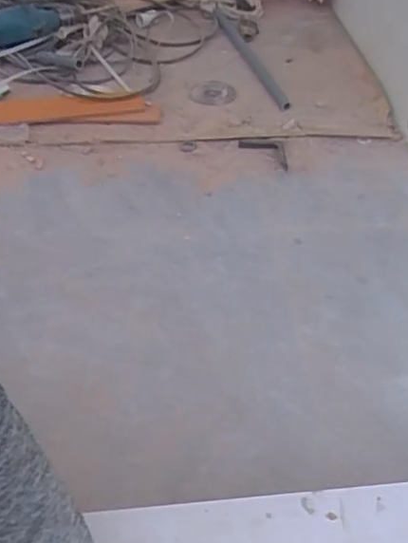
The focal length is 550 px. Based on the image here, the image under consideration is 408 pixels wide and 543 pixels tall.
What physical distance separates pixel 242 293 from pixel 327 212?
24.2cm

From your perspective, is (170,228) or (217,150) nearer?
(170,228)

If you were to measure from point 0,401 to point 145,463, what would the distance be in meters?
0.284

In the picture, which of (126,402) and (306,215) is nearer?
(126,402)

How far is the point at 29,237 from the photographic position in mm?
900

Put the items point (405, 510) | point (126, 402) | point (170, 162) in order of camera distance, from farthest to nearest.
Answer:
1. point (170, 162)
2. point (126, 402)
3. point (405, 510)

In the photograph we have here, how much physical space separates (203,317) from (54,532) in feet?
1.437

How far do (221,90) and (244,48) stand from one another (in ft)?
0.551

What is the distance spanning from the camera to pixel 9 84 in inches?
43.84

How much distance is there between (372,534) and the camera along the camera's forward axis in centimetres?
48.9

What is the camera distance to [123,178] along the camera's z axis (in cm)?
97.9

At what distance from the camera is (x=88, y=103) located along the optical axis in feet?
3.662

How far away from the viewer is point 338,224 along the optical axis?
0.927 m

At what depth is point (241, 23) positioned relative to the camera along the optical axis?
134.7cm

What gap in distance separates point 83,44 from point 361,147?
2.145ft

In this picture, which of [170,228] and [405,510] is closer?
[405,510]

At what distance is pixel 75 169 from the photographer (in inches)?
38.72

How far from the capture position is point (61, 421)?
2.187ft

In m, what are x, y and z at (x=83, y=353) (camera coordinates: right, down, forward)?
(-0.161, 0.110, 0.740)

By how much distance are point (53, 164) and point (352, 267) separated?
0.558 meters

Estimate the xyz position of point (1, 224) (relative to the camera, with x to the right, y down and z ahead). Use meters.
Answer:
(-0.335, -0.078, 0.912)

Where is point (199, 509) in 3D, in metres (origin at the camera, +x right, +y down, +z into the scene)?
(-0.004, 0.214, 0.495)

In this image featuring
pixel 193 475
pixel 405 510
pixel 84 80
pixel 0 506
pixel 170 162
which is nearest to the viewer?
pixel 0 506
